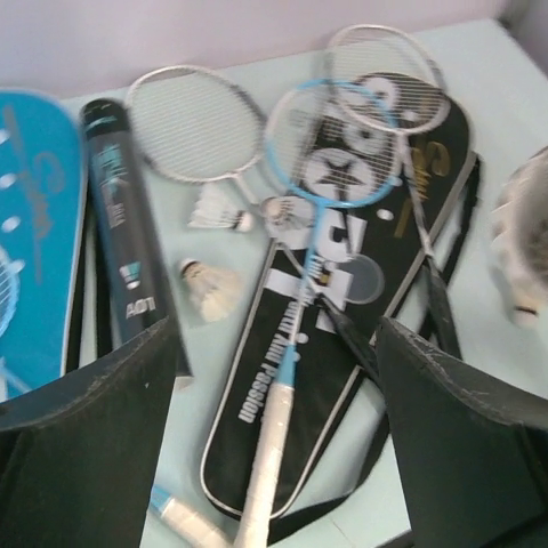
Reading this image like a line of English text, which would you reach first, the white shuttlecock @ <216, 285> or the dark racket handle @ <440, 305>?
The white shuttlecock.
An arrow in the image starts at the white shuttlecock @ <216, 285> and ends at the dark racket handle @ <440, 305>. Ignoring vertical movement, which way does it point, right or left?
Right.
